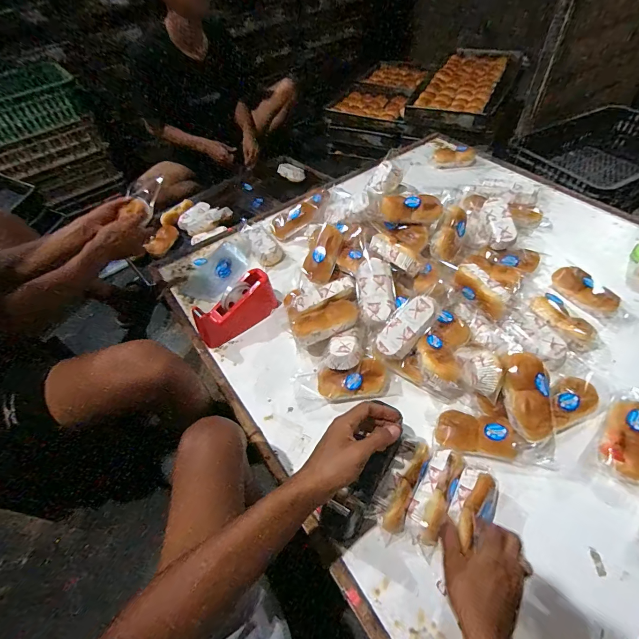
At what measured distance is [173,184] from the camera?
4.286ft

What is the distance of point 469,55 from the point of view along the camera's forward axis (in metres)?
1.789

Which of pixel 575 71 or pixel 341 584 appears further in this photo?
pixel 575 71

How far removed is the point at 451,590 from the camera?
404 millimetres

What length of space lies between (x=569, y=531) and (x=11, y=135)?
202.3cm

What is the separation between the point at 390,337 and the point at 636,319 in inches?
22.54

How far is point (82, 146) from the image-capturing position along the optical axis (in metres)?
1.531

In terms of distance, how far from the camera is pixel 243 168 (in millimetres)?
1443

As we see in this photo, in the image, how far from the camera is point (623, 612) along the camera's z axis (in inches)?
18.73

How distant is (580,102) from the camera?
54.05 inches

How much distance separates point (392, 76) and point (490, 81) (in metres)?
0.506

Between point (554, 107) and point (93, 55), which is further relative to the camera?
point (93, 55)

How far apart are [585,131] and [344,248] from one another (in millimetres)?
1392

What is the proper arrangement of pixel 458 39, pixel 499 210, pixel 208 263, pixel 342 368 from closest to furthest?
pixel 342 368
pixel 499 210
pixel 208 263
pixel 458 39

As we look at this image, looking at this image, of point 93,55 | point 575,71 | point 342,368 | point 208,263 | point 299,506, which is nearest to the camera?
point 299,506

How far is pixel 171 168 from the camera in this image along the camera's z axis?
4.207ft

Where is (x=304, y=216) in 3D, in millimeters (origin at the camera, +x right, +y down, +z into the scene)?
(-44, -308, 1047)

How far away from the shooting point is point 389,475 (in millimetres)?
562

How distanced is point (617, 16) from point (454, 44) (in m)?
1.138

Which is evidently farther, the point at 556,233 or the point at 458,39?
the point at 458,39

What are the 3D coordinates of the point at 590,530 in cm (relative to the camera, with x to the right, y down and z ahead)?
(41.7, 32.4, 53.8)

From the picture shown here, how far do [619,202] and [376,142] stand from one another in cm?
96.5

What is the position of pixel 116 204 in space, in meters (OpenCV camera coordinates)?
(-0.506, -0.289, 0.874)
